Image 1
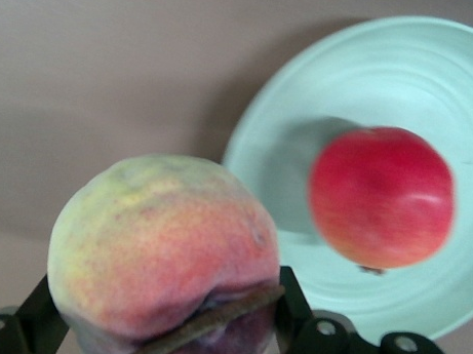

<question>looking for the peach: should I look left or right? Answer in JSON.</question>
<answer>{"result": "left"}</answer>
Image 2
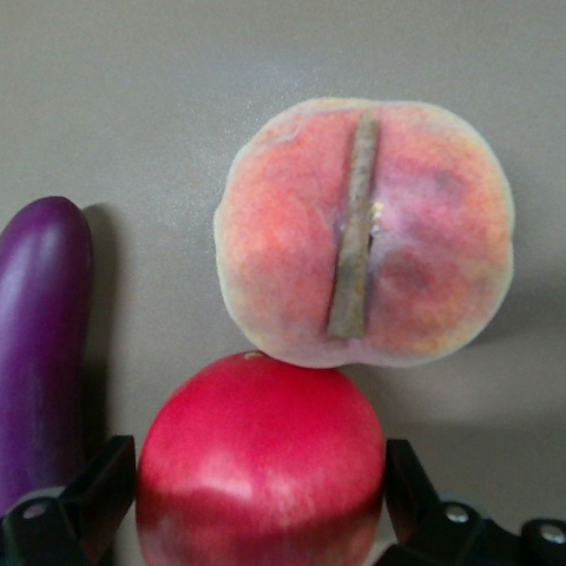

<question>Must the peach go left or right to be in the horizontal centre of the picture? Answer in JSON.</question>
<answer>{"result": "left"}</answer>
